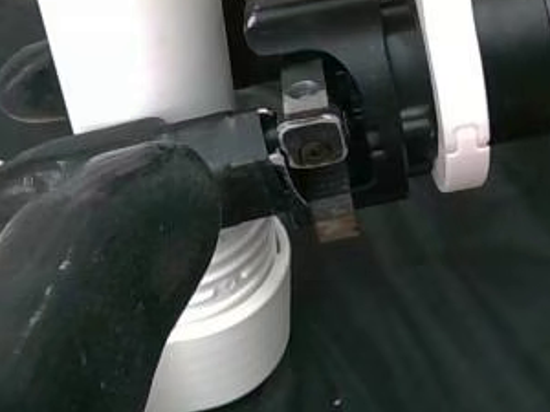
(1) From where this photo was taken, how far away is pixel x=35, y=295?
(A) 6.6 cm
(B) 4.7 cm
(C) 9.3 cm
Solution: (A) 6.6 cm
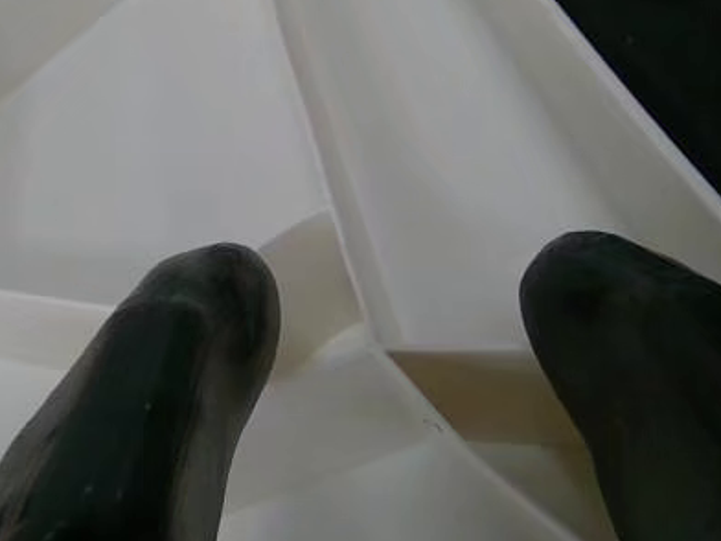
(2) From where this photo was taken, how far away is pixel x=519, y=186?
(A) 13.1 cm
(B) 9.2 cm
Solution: (A) 13.1 cm
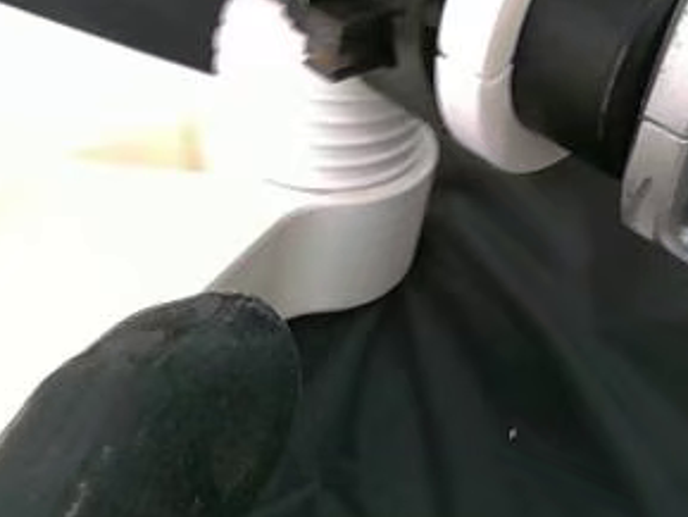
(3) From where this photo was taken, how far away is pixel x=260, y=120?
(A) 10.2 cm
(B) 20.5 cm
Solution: (B) 20.5 cm
